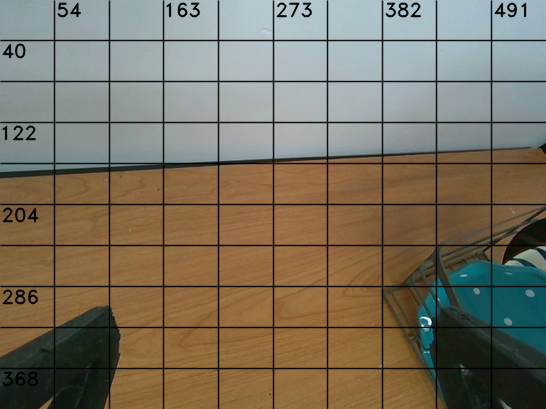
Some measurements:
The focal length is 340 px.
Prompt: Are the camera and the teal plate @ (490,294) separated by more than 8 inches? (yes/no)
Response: yes

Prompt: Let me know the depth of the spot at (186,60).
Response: 12.0 inches

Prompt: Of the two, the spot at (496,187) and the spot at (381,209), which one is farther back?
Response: the spot at (496,187)

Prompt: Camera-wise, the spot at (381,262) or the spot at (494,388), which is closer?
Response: the spot at (494,388)

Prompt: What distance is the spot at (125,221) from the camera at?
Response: 14.7 inches

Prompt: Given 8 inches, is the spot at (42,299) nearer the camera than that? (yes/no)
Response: no

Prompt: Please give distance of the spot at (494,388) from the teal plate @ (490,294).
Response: 11.9 inches

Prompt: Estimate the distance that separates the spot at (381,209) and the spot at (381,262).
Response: 3.4 inches

